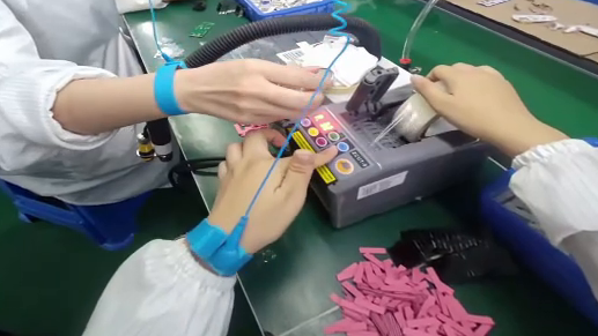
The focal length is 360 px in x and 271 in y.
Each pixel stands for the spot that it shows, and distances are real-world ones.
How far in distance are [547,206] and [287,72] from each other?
20.7 centimetres

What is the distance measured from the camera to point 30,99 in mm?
318

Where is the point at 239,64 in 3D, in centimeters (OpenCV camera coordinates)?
(-4.9, -10.9, 27.7)

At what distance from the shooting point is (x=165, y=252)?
0.934 feet

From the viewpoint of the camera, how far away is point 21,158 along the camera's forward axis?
38.1 centimetres

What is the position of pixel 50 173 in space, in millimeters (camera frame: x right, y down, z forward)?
(-541, 16, 806)

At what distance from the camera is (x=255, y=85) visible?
0.870 feet

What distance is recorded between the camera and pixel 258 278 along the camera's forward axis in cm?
42.1

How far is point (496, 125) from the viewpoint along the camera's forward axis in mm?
304

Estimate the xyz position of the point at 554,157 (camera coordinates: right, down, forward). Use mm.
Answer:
(174, -12, 269)

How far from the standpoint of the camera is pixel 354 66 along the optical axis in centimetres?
42.6

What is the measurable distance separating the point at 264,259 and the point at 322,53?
1.053 feet

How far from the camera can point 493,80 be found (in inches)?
12.93

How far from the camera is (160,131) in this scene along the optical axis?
0.529 metres
